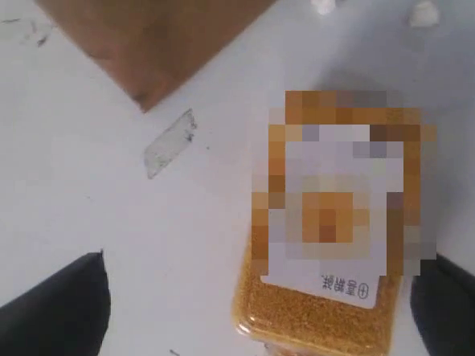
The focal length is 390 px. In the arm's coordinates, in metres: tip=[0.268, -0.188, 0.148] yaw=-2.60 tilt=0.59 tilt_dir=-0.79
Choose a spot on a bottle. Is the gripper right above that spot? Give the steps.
Bottle: at (329, 242)
Spot straight below the gripper: (284, 272)
Offset right in the image ≈ 0.023 m
Offset up in the image ≈ 0.015 m
Image right, in the arm's axes = (cos(yaw), sin(yaw)) = (cos(-2.60), sin(-2.60)) = (-0.857, -0.516)
Image up, in the arm's axes = (-sin(yaw), cos(yaw)) = (0.516, -0.857)
Move = offset right × image right + offset up × image up = 0.023 × (-0.857, -0.516) + 0.015 × (0.516, -0.857) = (-0.012, -0.025) m
New position = tip + move = (0.268, -0.188) + (-0.012, -0.025) = (0.256, -0.213) m
Distance to move = √((-0.012)² + (-0.025)²) = 0.028 m
Lined up (within 0.02 m)? 0.028 ≥ 0.02, so no
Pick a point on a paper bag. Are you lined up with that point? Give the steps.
Paper bag: at (153, 41)
Spot straight below the gripper: (284, 272)
Offset right in the image ≈ -0.077 m
Offset up in the image ≈ 0.135 m
Image right, in the arm's axes = (cos(yaw), sin(yaw)) = (cos(-2.60), sin(-2.60)) = (-0.857, -0.516)
Image up, in the arm's axes = (-sin(yaw), cos(yaw)) = (0.516, -0.857)
Move = offset right × image right + offset up × image up = -0.077 × (-0.857, -0.516) + 0.135 × (0.516, -0.857) = (0.136, -0.076) m
New position = tip + move = (0.268, -0.188) + (0.136, -0.076) = (0.404, -0.264) m
Distance to move = √(0.136² + (-0.076)²) = 0.156 m
Lined up (within 0.02 m)? 0.156 ≥ 0.02, so no
